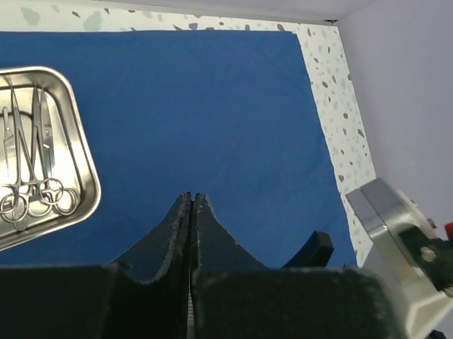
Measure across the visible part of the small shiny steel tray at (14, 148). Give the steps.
Real span ~ 16.7 cm
Edge pixels: (9, 69), (21, 241)
Span in pixels = sqrt((21 - 9)**2 + (241 - 69)**2) = 172 px
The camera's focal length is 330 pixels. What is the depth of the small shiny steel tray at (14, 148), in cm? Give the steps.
Distance from the camera = focal length * real span / span in pixels = 330 * 16.7 / 172 = 32.0 cm
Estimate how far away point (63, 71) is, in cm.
37.2
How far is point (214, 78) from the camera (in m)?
0.507
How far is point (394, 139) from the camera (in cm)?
76.1
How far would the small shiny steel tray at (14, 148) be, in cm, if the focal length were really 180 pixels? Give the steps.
Distance from the camera = focal length * real span / span in pixels = 180 * 16.7 / 172 = 17.5 cm
